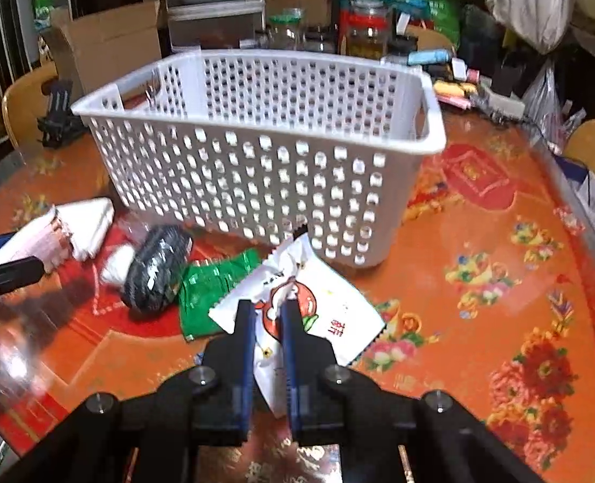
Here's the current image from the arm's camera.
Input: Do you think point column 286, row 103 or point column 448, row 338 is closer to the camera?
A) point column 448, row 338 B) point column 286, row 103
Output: A
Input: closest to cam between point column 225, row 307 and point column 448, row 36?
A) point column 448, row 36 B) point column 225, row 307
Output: B
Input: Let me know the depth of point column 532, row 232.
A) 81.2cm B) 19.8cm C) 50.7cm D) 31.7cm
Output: D
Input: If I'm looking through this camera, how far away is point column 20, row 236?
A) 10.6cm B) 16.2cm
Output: B
